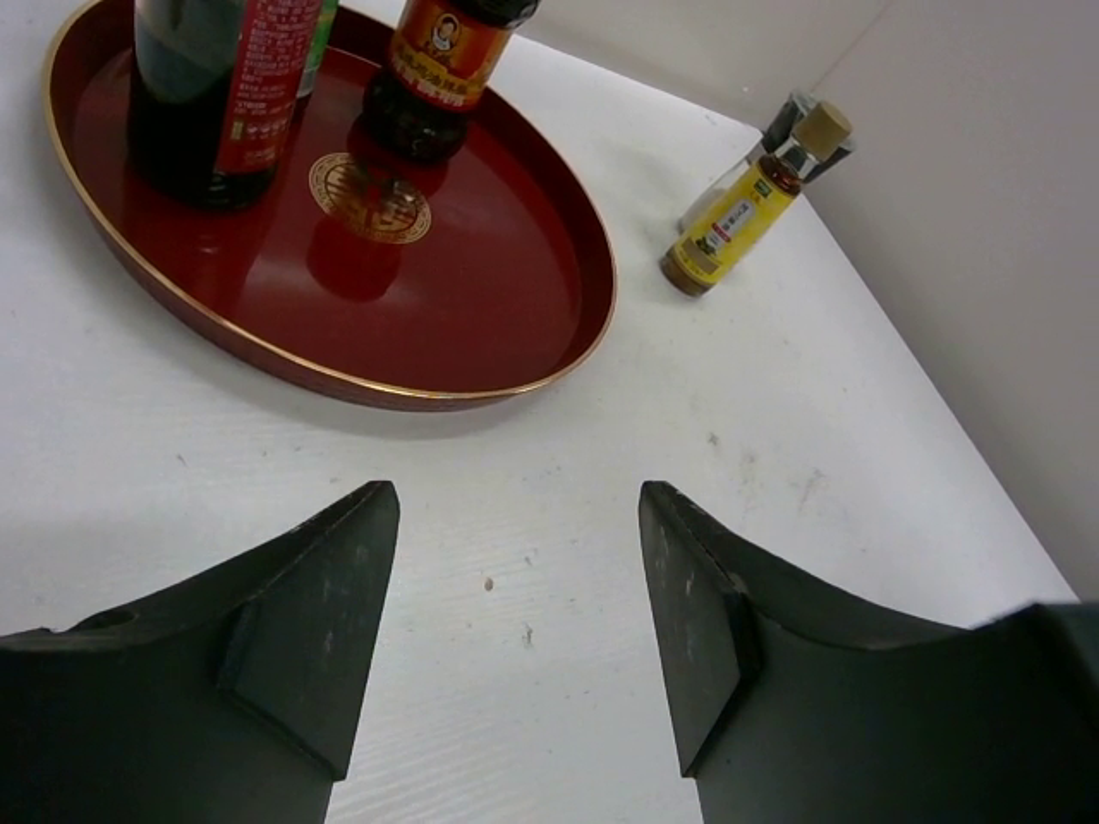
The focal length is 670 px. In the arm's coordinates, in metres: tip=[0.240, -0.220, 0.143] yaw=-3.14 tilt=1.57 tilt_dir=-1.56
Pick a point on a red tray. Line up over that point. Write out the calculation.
Red tray: at (467, 296)
Where the gripper would land: (335, 671)
Gap right in the image ≈ 0.029 m
Gap up in the image ≈ 0.208 m
Image right, in the arm's axes = (cos(yaw), sin(yaw)) = (cos(-3.14), sin(-3.14)) = (-1.000, -0.002)
Image up, in the arm's axes = (-sin(yaw), cos(yaw)) = (0.002, -1.000)
Move = gap right × image right + gap up × image up = 0.029 × (-1.000, -0.002) + 0.208 × (0.002, -1.000) = (-0.029, -0.208) m
Target = tip + move = (0.240, -0.220) + (-0.029, -0.208) = (0.211, -0.428) m
Length of the move = √((-0.029)² + (-0.208)²) = 0.210 m
Lined up already (within 0.02 m)? 0.210 ≥ 0.02, so no
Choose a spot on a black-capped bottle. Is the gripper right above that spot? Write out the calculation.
Black-capped bottle: at (449, 43)
Where the gripper would land: (335, 671)
Gap right in the image ≈ -0.028 m (measured parallel to the ground, though from here the point appears right of the landing spot)
Gap up in the image ≈ 0.299 m
Image right, in the arm's axes = (cos(yaw), sin(yaw)) = (cos(-3.14), sin(-3.14)) = (-1.000, -0.002)
Image up, in the arm's axes = (-sin(yaw), cos(yaw)) = (0.002, -1.000)
Move = gap right × image right + gap up × image up = -0.028 × (-1.000, -0.002) + 0.299 × (0.002, -1.000) = (0.029, -0.299) m
Target = tip + move = (0.240, -0.220) + (0.029, -0.299) = (0.269, -0.519) m
Length of the move = √(0.029² + (-0.299)²) = 0.300 m
Lined up (within 0.02 m)? 0.300 ≥ 0.02, so no
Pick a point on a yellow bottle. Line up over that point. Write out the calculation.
Yellow bottle: at (711, 248)
Where the gripper would land: (335, 671)
Gap right in the image ≈ 0.193 m
Gap up in the image ≈ 0.318 m
Image right, in the arm's axes = (cos(yaw), sin(yaw)) = (cos(-3.14), sin(-3.14)) = (-1.000, -0.002)
Image up, in the arm's axes = (-sin(yaw), cos(yaw)) = (0.002, -1.000)
Move = gap right × image right + gap up × image up = 0.193 × (-1.000, -0.002) + 0.318 × (0.002, -1.000) = (-0.192, -0.318) m
Target = tip + move = (0.240, -0.220) + (-0.192, -0.318) = (0.048, -0.538) m
Length of the move = √((-0.192)² + (-0.318)²) = 0.371 m
Lined up already (within 0.02 m)? 0.371 ≥ 0.02, so no
